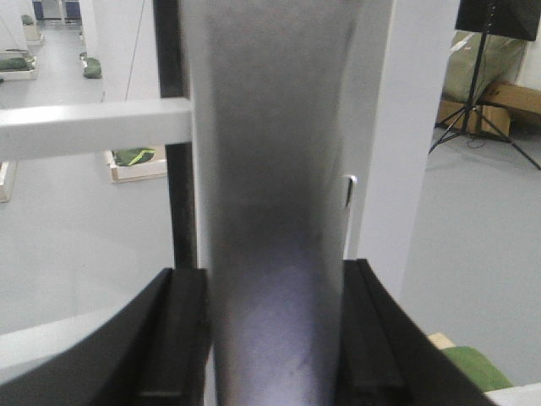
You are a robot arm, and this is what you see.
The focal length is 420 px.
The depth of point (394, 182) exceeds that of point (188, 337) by 163 mm.
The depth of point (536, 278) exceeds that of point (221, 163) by 1488 mm.
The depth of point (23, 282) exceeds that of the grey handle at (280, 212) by 1363 mm.
